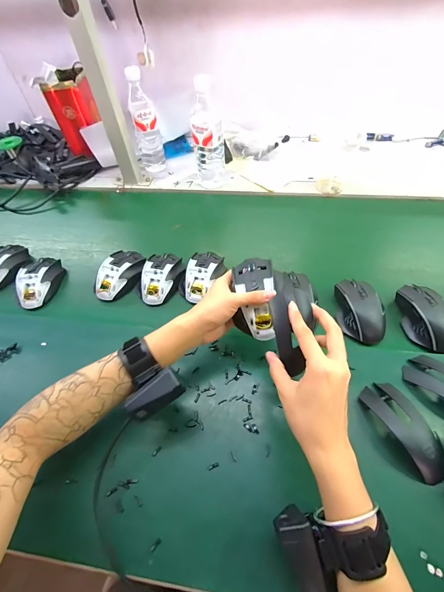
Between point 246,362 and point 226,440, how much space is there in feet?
0.365

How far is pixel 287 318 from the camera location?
0.330 meters

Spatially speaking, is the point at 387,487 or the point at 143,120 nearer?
the point at 387,487

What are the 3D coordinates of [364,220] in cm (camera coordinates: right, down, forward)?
(37.7, -19.9, 76.8)

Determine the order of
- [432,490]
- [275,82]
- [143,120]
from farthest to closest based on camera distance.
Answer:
[275,82] → [143,120] → [432,490]

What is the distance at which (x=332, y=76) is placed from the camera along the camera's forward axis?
0.749 metres

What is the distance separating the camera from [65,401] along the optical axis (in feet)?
1.079

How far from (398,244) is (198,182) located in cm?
52.6

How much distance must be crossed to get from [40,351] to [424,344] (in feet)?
2.014

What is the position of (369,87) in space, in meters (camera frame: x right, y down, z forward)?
(0.382, -0.539, 0.749)

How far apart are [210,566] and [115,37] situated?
101.8 centimetres

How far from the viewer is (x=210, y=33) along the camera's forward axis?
0.703 m

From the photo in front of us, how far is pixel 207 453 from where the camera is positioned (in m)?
0.370

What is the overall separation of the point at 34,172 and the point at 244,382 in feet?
2.484

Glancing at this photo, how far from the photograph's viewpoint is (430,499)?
32.5cm

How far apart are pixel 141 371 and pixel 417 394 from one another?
37.4 centimetres

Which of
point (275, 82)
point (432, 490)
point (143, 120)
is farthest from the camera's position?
point (275, 82)

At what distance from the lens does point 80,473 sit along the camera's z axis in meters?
0.366

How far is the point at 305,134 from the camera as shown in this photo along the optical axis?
851 millimetres

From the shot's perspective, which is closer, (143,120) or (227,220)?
(143,120)

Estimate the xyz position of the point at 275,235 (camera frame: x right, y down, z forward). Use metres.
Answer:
(0.165, -0.188, 0.894)

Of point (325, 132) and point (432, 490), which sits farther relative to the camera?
point (325, 132)

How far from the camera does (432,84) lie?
28.59 inches
